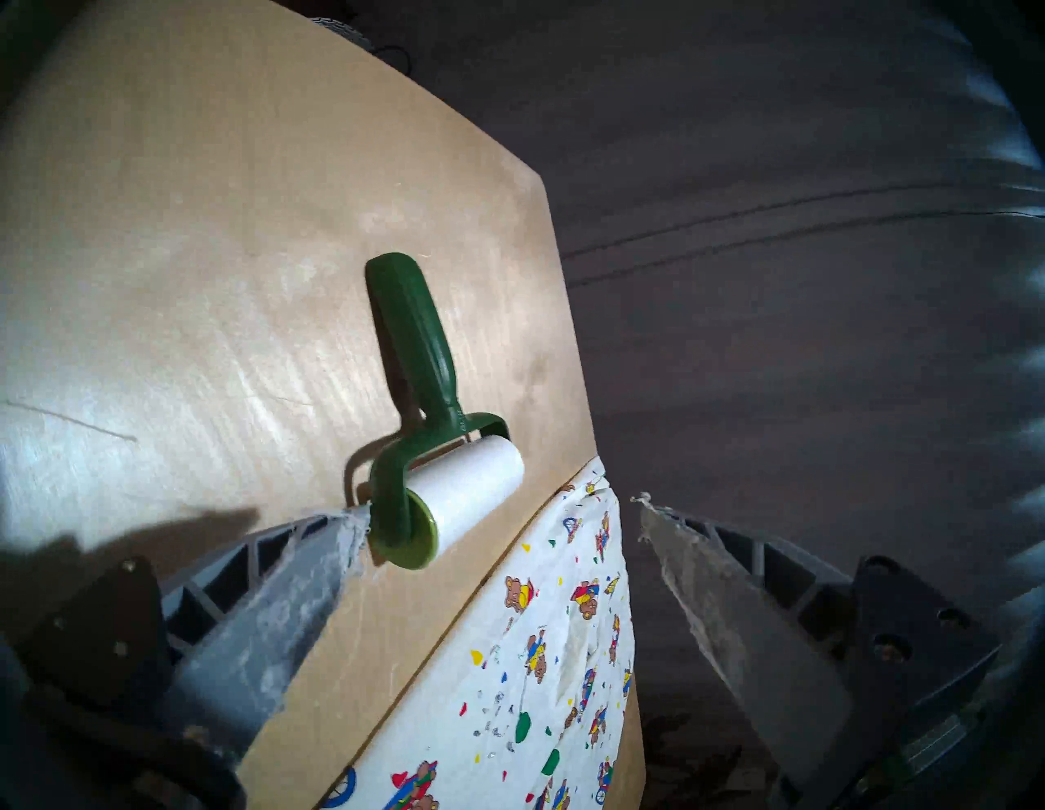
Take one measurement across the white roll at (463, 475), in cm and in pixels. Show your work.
Real span ≈ 4.0 cm
Edges: (451, 451), (484, 516)
Apparent span = sqrt((484 - 451)^2 + (516 - 451)^2) = 73 px
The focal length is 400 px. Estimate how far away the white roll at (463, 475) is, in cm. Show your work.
Distance = focal length * real span / apparent span = 400 * 4.0 / 73 = 21.9 cm
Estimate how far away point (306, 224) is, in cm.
18.1
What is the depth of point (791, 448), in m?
1.048
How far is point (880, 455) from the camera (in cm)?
95.4
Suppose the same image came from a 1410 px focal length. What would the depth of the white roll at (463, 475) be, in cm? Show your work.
Distance = focal length * real span / apparent span = 1410 * 4.0 / 73 = 77.3 cm
